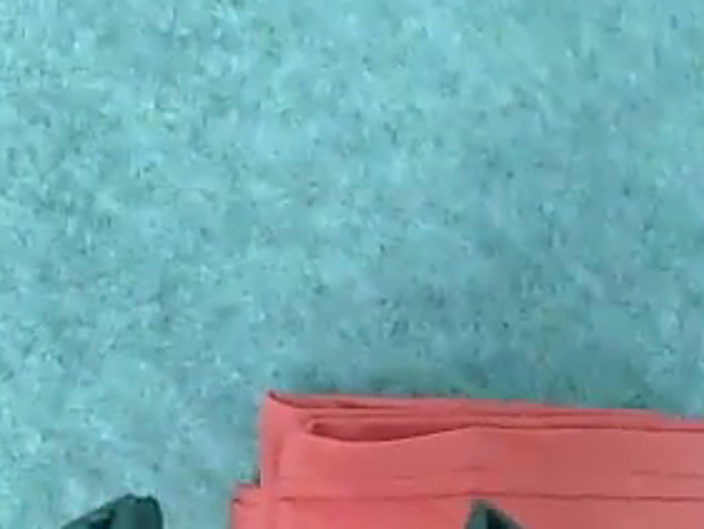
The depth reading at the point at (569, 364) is 36.3 cm.
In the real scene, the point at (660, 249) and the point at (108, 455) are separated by 19.1 cm, point to point.
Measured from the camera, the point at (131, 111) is 33.9 cm away.
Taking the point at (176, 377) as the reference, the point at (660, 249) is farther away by 5.6 cm.
